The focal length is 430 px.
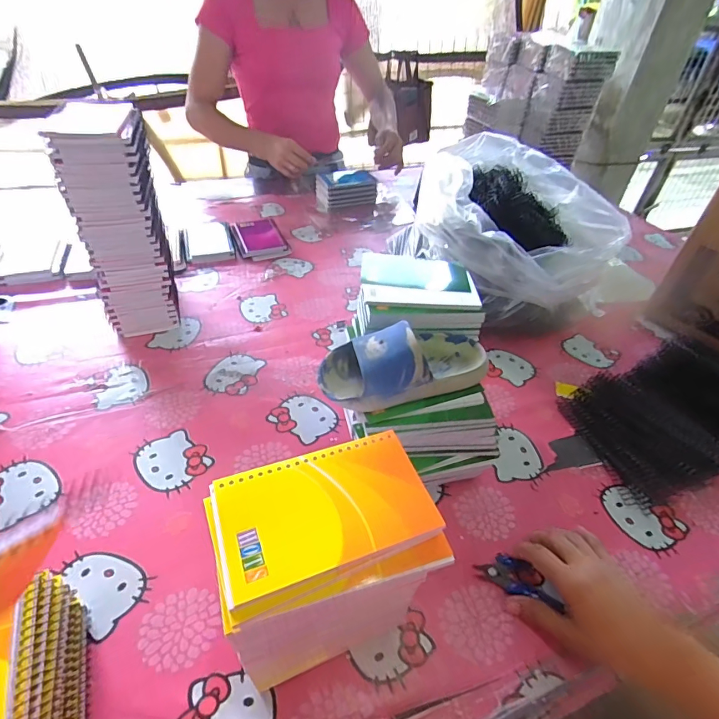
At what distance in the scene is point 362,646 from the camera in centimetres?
37.3

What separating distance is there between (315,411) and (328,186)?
694mm

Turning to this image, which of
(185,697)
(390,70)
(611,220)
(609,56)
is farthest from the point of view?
(390,70)

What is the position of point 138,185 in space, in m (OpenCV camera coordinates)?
(-0.283, -0.223, 0.550)

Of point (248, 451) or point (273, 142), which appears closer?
point (248, 451)

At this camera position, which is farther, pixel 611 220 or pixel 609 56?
pixel 609 56

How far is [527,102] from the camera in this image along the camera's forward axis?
1.099 m

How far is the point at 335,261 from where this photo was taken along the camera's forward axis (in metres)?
0.874

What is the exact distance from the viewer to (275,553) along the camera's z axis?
0.252 meters

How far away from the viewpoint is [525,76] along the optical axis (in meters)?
1.090

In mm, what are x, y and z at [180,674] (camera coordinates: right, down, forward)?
(-148, 260, 354)

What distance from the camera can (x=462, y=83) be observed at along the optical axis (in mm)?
1860

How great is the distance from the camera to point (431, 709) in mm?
345

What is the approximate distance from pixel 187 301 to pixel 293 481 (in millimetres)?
550

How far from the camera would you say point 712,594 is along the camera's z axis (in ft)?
1.374

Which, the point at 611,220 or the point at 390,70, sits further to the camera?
the point at 390,70

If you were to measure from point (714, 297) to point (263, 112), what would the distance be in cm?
117.7

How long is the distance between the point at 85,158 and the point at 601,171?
8.266 ft

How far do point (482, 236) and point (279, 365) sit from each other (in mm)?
343

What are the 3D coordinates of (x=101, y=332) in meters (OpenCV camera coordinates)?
(-0.402, -0.042, 0.670)

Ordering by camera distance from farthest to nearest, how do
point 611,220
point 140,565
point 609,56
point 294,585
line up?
point 609,56, point 611,220, point 140,565, point 294,585

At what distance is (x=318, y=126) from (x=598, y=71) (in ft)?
2.427

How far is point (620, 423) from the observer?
0.551 m
